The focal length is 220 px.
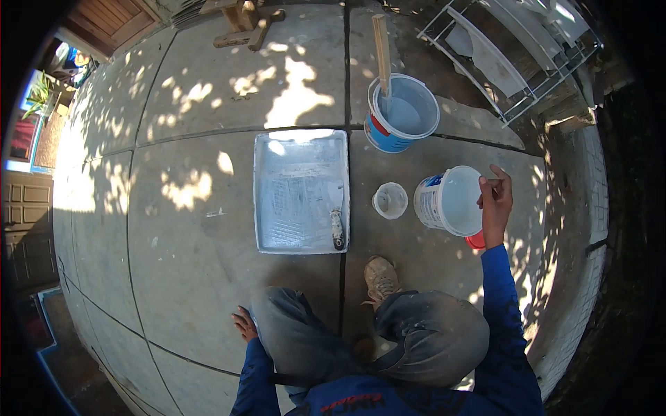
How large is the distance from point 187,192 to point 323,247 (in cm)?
53.5

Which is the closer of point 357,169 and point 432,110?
point 432,110

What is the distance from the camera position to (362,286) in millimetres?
665

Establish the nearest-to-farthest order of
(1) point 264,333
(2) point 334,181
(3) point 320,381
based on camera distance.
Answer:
(3) point 320,381 → (1) point 264,333 → (2) point 334,181

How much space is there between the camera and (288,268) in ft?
2.135

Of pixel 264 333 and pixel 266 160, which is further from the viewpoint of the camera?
pixel 266 160

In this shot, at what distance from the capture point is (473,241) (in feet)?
2.122

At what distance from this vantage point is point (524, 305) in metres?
0.656

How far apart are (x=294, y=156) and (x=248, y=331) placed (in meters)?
0.588

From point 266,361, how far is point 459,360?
0.447m

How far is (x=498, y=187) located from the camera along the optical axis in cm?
34.9

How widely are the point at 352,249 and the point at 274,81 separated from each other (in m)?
0.648

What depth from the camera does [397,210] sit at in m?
0.559

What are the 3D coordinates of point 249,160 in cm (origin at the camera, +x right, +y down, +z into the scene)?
(-26.9, -16.3, 65.2)

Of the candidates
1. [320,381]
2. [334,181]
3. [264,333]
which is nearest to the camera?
[320,381]

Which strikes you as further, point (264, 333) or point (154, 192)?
point (154, 192)

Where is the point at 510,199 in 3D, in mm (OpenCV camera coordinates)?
(352, -21, 313)

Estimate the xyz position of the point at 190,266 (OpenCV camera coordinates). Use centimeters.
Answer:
(-51.8, 20.7, 63.9)

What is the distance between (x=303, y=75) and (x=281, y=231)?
0.547m

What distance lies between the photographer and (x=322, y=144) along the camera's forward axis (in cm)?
65.5

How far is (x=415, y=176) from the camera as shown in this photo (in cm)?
65.5

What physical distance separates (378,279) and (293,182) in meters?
0.386

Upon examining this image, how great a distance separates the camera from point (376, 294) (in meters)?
0.601
